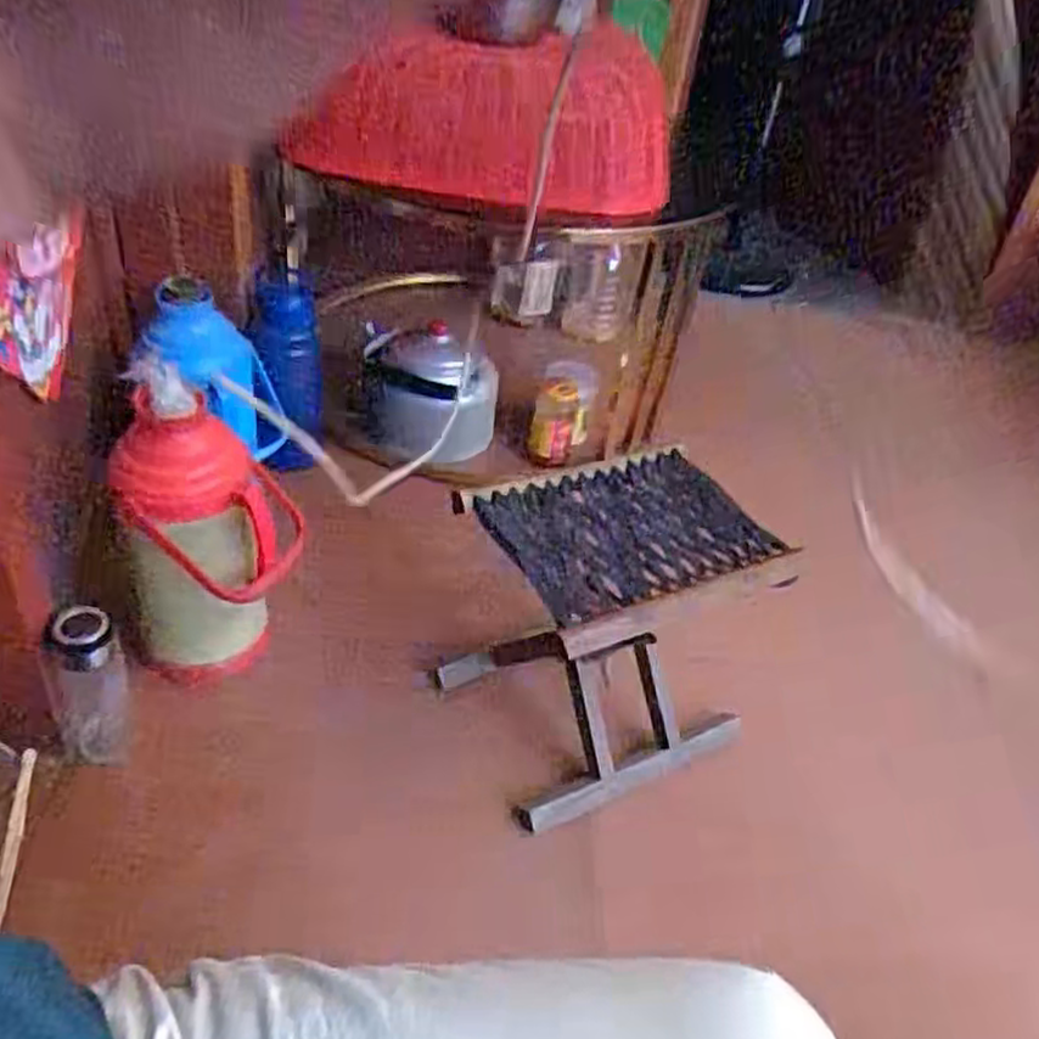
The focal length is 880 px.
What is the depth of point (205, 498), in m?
0.969
